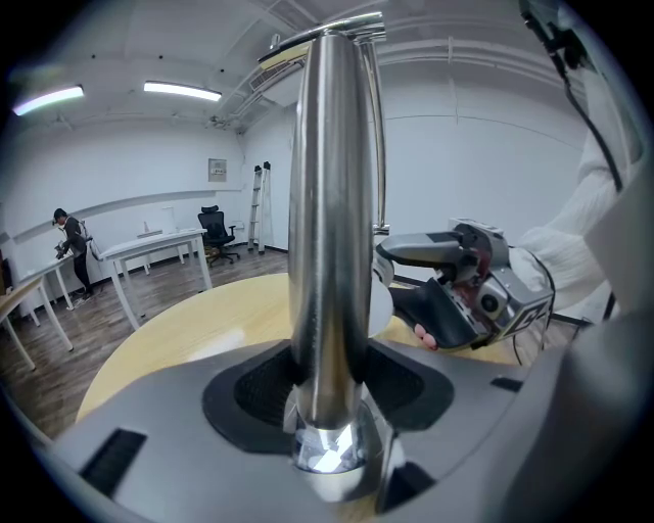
| measured depth of the surface at (230, 270) | 2.3 metres |
| depth reading for the surface at (259, 126) | 2.8 metres |
| the surface at (413, 280) or the surface at (432, 219) nearer camera | The surface at (432, 219) |
| lens-to-surface at (404, 177) distance | 1.7 metres |
| the surface at (205, 308) compared to the surface at (450, 169), nearer | The surface at (205, 308) |
